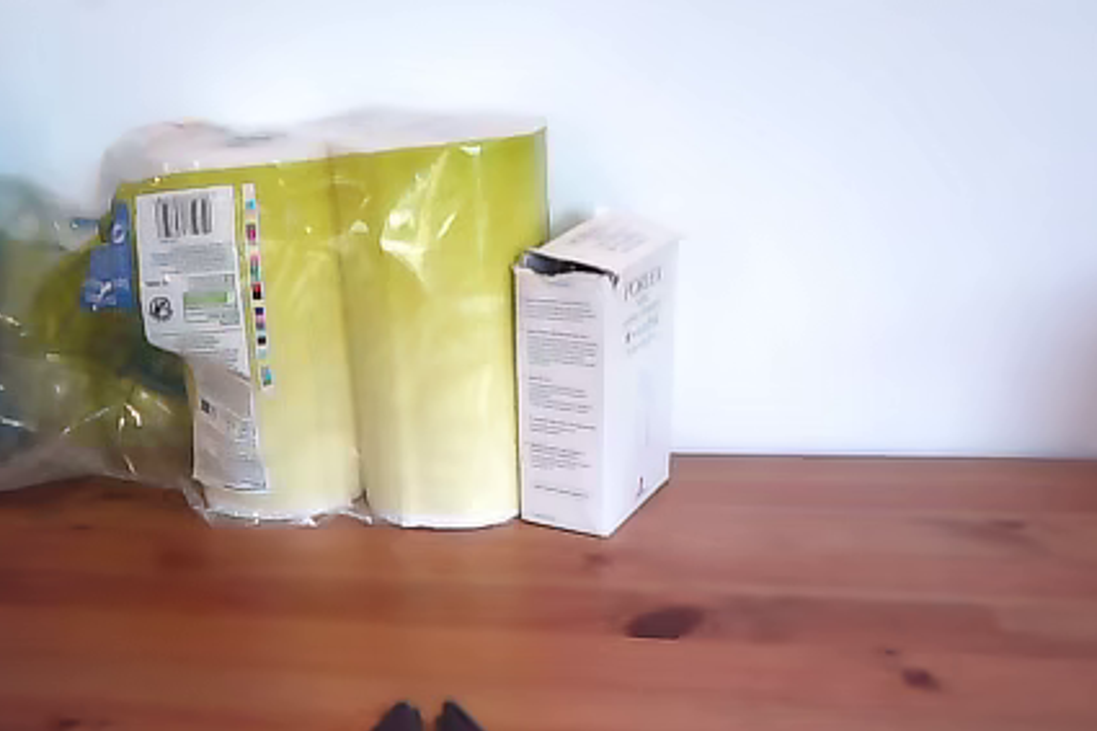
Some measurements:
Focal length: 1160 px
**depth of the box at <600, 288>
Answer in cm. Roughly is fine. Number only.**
58

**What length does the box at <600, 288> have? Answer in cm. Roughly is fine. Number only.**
17

